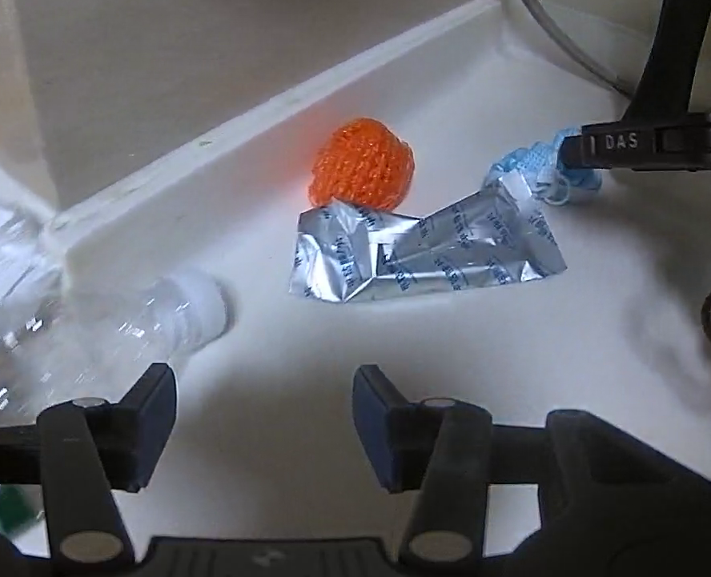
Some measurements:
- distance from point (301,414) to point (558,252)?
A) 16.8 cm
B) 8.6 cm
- A) 16.8 cm
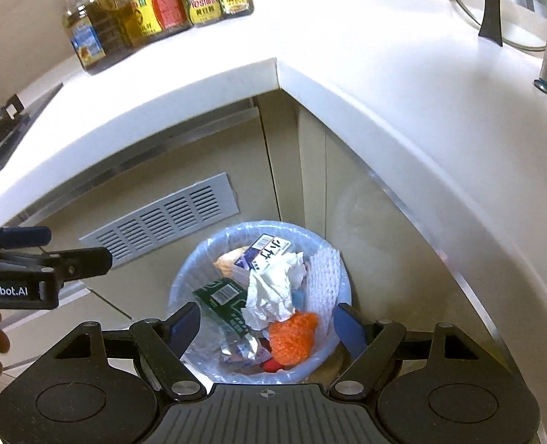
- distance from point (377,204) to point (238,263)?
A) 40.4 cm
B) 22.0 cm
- B) 22.0 cm
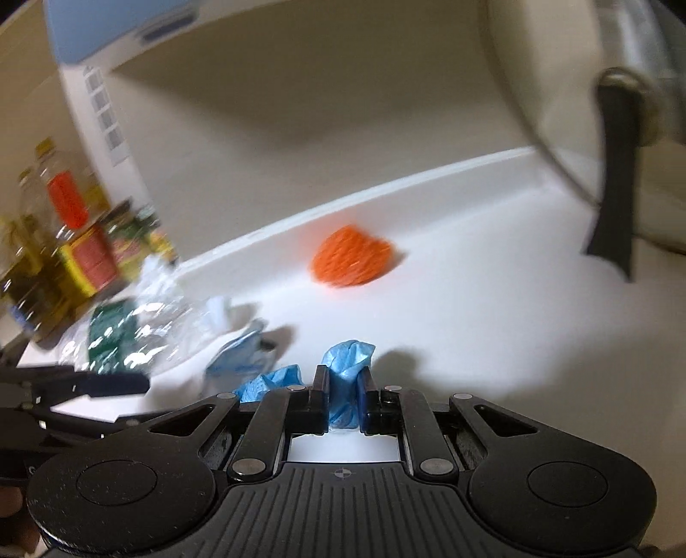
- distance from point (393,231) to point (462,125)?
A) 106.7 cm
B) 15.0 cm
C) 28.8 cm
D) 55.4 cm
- B) 15.0 cm
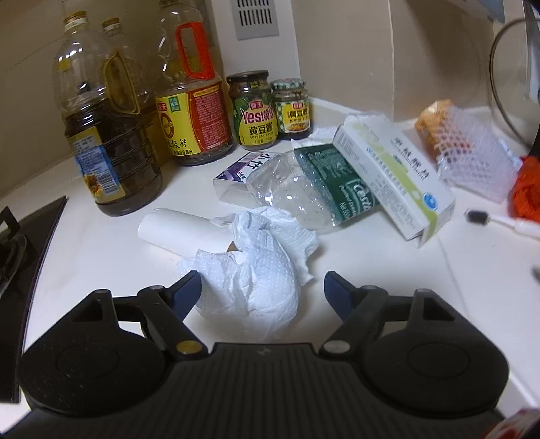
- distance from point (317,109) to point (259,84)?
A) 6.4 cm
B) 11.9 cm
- B) 11.9 cm
